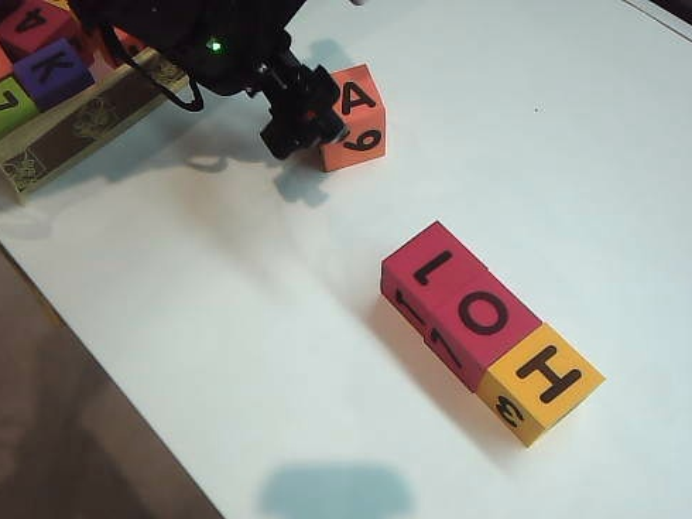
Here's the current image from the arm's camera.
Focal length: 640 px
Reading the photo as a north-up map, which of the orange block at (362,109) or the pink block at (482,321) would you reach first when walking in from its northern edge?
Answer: the orange block
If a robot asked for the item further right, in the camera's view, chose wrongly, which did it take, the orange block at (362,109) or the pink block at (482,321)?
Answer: the orange block
